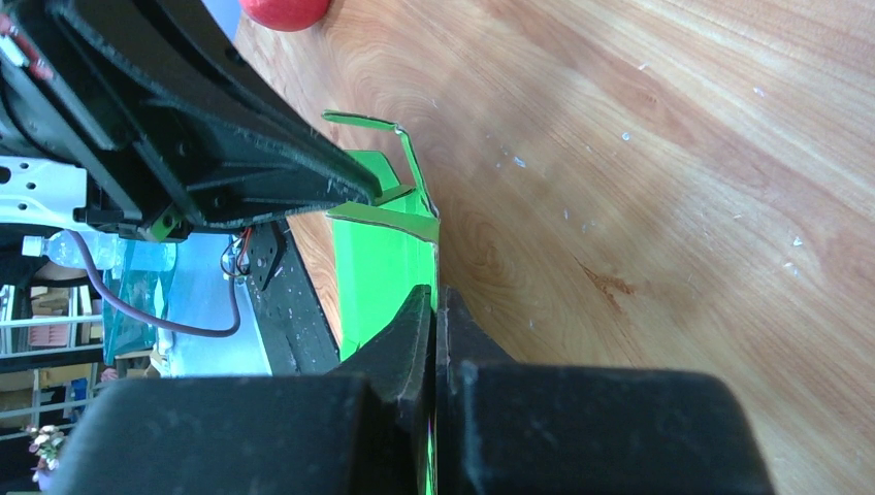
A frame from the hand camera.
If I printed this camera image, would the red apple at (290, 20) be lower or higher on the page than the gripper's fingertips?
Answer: higher
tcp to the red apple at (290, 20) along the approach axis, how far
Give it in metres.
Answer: 0.292 m
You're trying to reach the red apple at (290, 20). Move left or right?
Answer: left
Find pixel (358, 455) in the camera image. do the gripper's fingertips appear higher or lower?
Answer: higher
